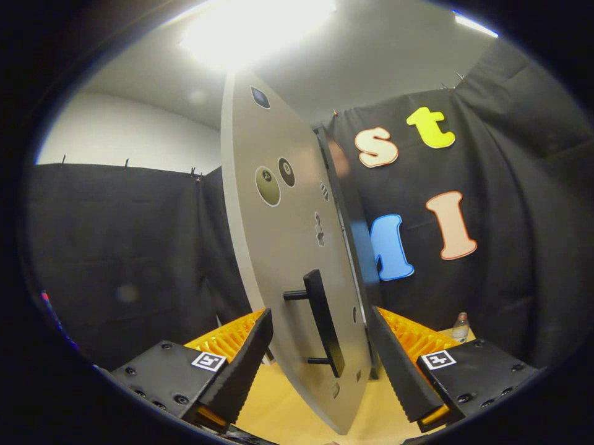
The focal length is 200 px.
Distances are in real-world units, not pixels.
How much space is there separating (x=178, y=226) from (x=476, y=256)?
1543 mm

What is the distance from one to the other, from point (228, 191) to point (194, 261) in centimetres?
113.5

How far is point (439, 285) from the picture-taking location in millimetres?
648

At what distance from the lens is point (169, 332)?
0.757 meters

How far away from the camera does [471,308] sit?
55.1 centimetres

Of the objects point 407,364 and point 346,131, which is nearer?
point 407,364

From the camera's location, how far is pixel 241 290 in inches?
43.05

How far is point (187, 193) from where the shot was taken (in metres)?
1.232

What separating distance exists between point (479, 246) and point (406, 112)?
757mm

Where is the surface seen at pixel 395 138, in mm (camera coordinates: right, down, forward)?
(422, -440, 759)

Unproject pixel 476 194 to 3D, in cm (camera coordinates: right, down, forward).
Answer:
(70.1, -13.9, 56.6)

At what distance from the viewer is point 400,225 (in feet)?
2.473

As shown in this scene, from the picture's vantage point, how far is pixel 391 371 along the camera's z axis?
0.072 m

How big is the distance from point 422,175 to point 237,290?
1.169 meters

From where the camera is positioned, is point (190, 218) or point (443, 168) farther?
point (190, 218)

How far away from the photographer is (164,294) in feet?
2.816
